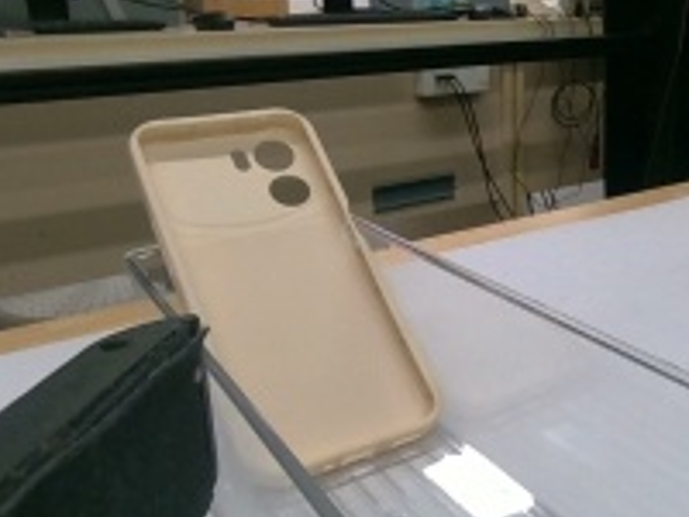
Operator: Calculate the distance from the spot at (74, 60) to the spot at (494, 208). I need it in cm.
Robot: approx 96.7 centimeters
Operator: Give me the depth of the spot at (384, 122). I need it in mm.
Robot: The spot at (384, 122) sits about 1640 millimeters away.
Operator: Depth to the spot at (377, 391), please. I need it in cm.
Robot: It's about 29.6 centimeters away.
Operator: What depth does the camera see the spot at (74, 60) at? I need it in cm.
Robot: Around 131.0 centimeters.
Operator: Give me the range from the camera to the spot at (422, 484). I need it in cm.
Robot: Depth: 26.6 centimeters.
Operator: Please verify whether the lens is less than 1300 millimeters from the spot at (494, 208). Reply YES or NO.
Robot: NO.
